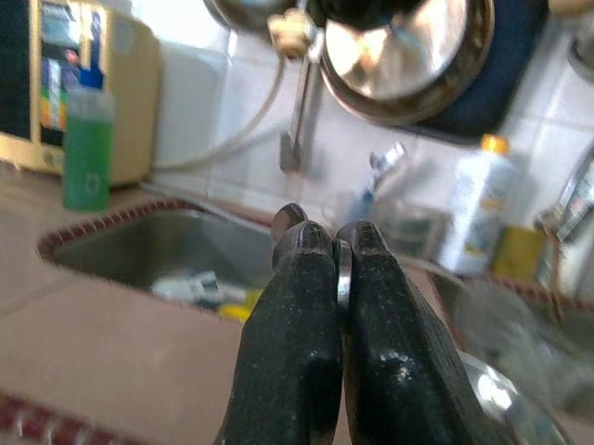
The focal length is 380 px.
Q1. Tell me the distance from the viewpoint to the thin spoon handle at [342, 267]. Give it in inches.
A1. I'd estimate 3 inches.

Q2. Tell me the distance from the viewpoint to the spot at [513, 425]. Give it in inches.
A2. I'd estimate 11 inches.

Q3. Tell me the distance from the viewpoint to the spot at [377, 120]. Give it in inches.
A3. I'd estimate 25 inches.

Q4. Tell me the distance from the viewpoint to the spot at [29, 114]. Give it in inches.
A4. I'd estimate 23 inches.

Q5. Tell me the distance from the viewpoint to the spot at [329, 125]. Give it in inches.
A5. I'd estimate 27 inches.

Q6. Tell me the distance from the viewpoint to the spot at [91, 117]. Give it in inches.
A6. I'd estimate 20 inches.

